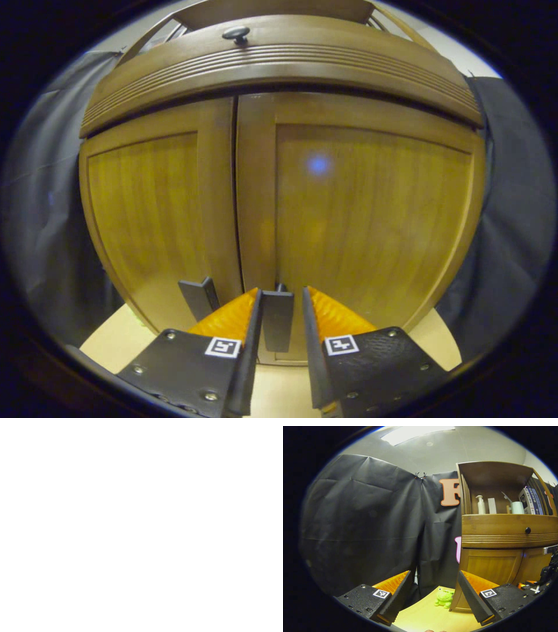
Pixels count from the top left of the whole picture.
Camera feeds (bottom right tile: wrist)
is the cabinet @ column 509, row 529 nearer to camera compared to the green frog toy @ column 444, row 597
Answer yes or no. yes
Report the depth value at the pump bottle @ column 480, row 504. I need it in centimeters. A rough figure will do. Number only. 46
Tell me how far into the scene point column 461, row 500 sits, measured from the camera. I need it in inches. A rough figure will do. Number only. 14
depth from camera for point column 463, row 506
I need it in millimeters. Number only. 359
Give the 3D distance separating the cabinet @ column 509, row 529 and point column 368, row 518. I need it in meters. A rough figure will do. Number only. 0.65
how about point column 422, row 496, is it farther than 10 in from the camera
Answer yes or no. yes
